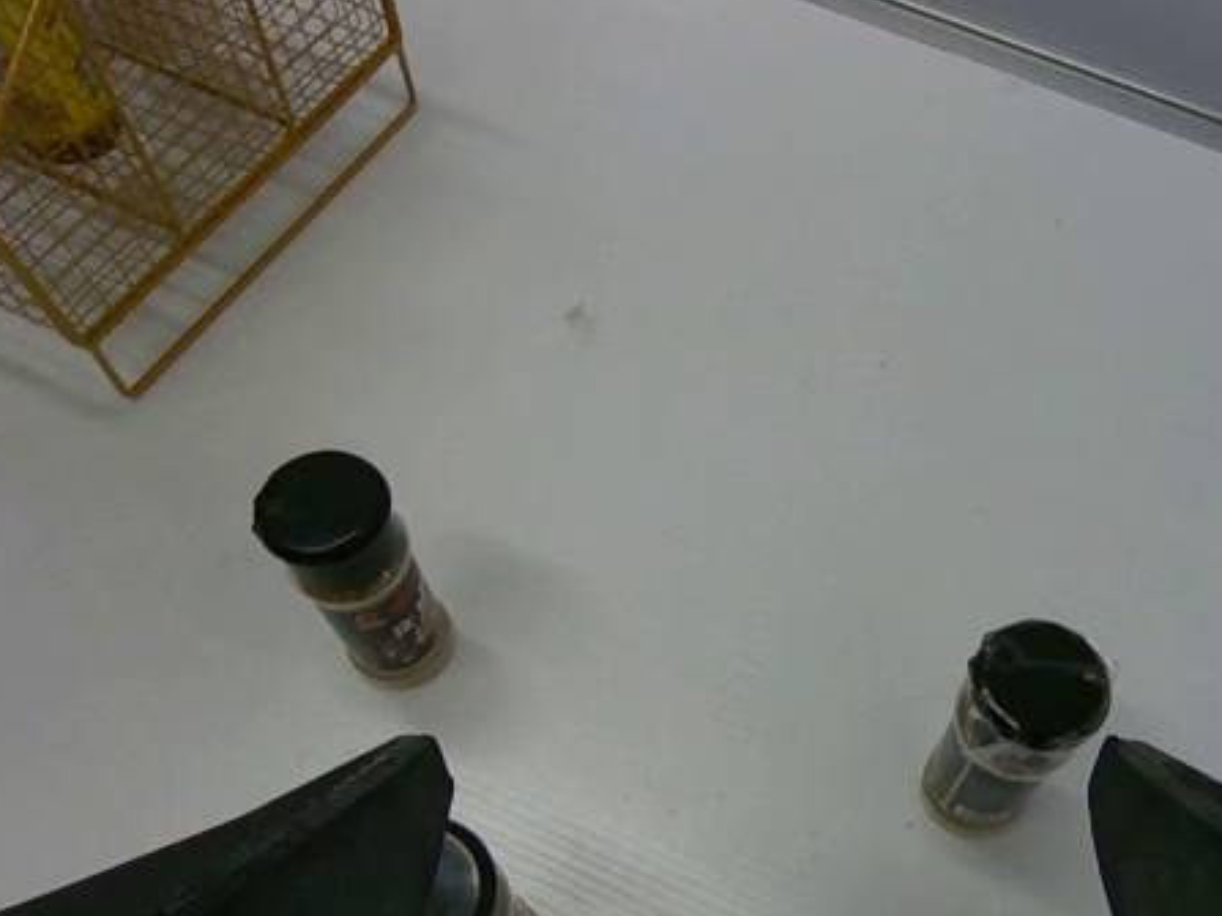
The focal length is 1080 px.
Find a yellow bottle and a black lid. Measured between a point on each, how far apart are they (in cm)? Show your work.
Yellow bottle: pixel (64, 113), depth ≈ 46.5 cm
Black lid: pixel (323, 504), depth ≈ 32.6 cm
Gap in the image plane ≈ 25.2 cm
Depth gap = 46.5 − 32.6 = 13.9 cm
Total distance = √(gap in the image plane² + depth gap²) = √(25.2² + 13.9²) = 28.8 cm
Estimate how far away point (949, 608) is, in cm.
43.5
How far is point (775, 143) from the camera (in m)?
0.550
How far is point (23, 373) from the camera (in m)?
0.467
